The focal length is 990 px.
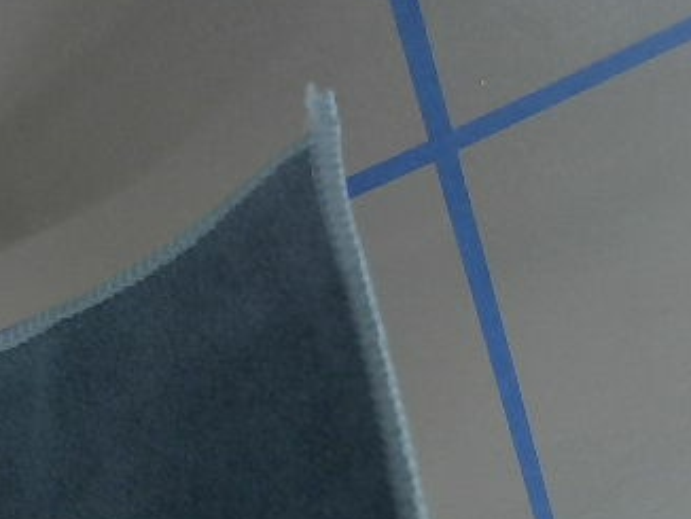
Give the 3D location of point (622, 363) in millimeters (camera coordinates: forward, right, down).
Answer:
(494, 137, 52)

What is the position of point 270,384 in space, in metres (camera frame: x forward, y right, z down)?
(0.261, -0.020, 0.033)

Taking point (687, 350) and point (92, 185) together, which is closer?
point (92, 185)

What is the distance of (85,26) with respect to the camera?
12.49 inches

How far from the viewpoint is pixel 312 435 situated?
0.814 ft

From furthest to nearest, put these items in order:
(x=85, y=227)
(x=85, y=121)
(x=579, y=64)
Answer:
(x=579, y=64) > (x=85, y=227) > (x=85, y=121)

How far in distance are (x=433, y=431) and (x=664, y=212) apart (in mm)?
147

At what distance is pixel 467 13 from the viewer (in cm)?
36.1

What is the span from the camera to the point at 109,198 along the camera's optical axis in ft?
1.155

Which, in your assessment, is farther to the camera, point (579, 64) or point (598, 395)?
point (598, 395)

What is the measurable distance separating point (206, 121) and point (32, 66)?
2.46 inches

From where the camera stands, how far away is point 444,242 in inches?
16.35

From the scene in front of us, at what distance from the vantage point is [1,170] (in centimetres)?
33.3

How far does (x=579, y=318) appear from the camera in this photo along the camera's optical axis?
46.7cm

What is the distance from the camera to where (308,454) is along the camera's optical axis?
0.245m

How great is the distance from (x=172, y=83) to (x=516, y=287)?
187 mm

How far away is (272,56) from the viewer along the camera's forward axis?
34.4 centimetres

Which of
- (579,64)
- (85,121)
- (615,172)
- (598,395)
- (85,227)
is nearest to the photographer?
(85,121)

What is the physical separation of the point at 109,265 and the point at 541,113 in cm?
18.0

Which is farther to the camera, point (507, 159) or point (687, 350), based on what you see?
point (687, 350)

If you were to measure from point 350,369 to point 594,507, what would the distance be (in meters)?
0.338

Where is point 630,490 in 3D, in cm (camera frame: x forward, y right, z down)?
(55.5, 15.9, 12.9)

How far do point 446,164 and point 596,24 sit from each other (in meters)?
0.078
